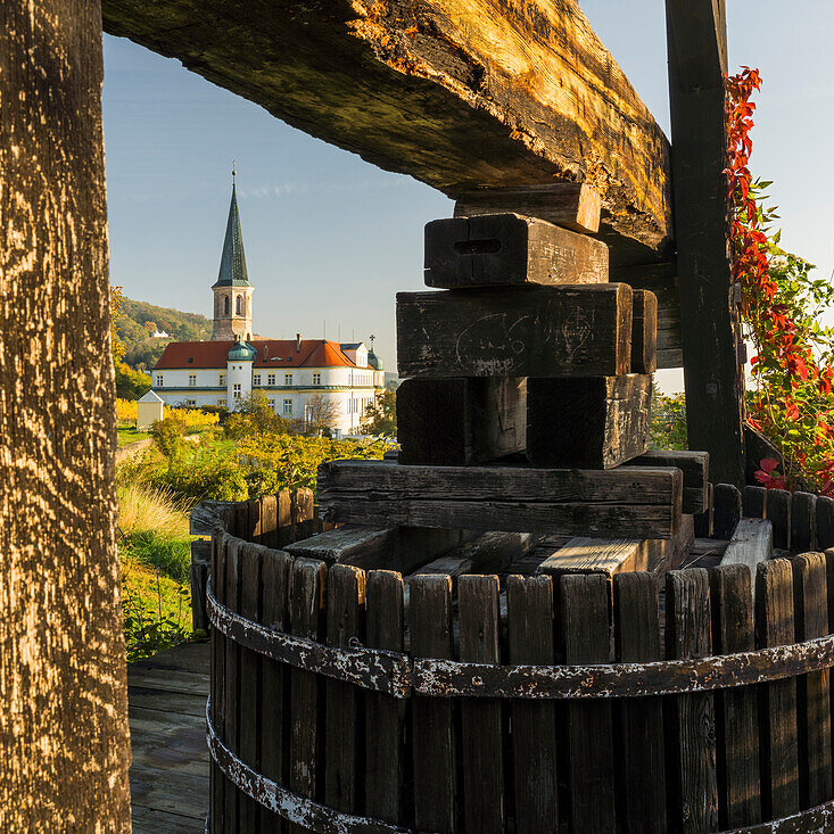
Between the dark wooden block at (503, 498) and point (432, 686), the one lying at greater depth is the dark wooden block at (503, 498).
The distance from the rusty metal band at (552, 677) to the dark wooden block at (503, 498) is 0.47 m.
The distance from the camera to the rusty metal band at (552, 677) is 1.82 m.
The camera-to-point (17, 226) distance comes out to 1.10 m.
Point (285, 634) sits 1.99 m from the camera.
